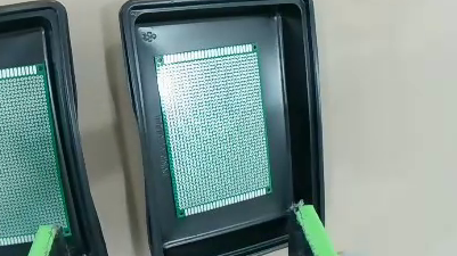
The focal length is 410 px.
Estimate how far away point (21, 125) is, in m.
0.254
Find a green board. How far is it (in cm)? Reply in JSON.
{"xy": [212, 126], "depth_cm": 30.1}
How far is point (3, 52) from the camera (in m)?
0.246
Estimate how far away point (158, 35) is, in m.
0.281
